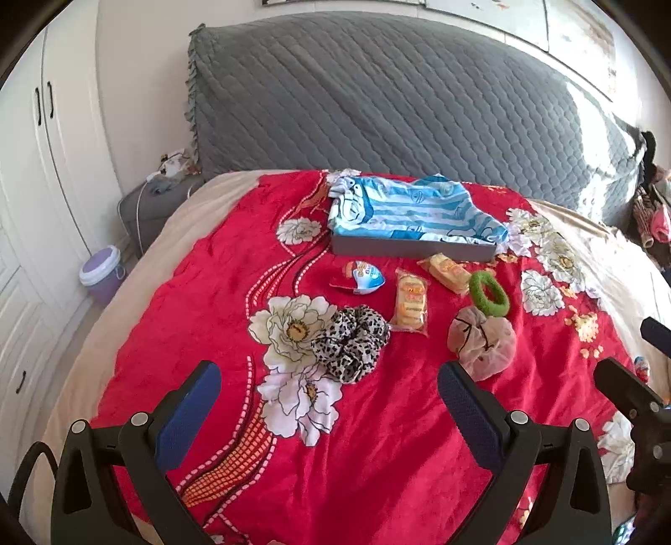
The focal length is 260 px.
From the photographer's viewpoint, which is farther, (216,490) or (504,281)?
(504,281)

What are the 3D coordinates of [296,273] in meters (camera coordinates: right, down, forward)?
(-0.056, -0.021, 0.405)

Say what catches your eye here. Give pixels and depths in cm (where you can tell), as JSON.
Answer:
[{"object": "quilted grey headboard", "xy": [399, 97], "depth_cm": 61.9}, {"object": "blue-and-white striped cartoon cloth", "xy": [403, 210], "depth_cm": 55.2}, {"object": "red floral blanket", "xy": [201, 302], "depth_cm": 34.9}, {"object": "white wardrobe", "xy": [34, 168]}]

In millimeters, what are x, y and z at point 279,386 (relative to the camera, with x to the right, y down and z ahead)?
(-59, 111, 274)

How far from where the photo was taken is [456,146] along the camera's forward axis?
0.686 m

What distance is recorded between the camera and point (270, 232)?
1.559 feet

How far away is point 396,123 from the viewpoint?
2.199 feet

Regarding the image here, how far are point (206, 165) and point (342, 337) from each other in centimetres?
82.8

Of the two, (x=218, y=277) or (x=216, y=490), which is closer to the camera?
(x=216, y=490)

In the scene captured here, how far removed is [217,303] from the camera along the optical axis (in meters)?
0.351

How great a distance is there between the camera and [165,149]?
0.978 m

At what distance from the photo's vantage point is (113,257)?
2.595ft

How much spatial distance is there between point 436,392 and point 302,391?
14.8cm

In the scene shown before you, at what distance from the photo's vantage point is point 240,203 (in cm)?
55.9

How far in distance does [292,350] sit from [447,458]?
22.3 centimetres

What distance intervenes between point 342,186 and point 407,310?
1.117 feet

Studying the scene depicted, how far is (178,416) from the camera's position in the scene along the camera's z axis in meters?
0.068

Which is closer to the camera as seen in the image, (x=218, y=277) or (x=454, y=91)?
(x=218, y=277)
